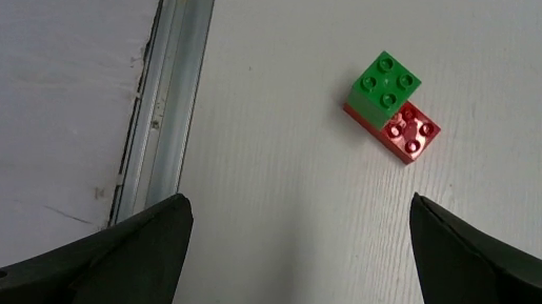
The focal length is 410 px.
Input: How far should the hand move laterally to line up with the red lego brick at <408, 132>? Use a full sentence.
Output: To line the gripper up with the red lego brick at <408, 132>, it needs to move 2.8 inches to the right.
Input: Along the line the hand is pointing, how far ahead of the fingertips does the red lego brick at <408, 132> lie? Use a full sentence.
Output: The remaining forward travel before the fingers are even with the red lego brick at <408, 132> is 4.6 inches.
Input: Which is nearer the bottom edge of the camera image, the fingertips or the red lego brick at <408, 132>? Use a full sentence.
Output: The fingertips are nearer the bottom of the camera image than the red lego brick at <408, 132>.
